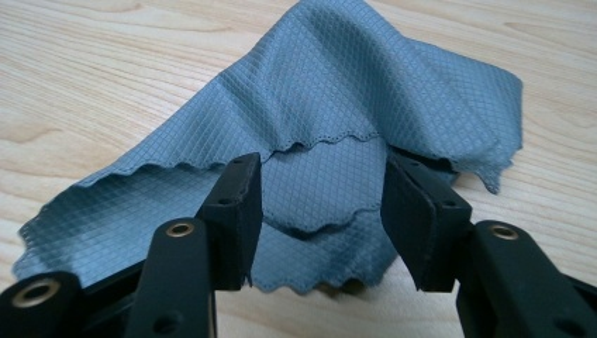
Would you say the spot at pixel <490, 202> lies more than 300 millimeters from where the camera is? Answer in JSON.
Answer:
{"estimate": false}
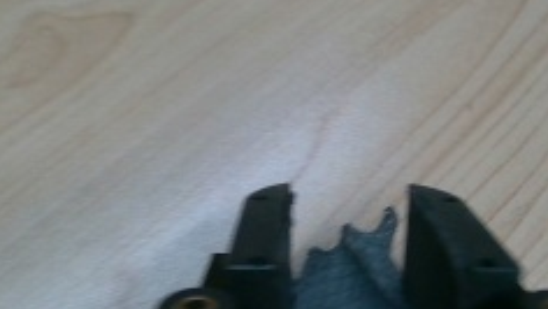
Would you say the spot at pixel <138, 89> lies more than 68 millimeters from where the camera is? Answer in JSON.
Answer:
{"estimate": true}
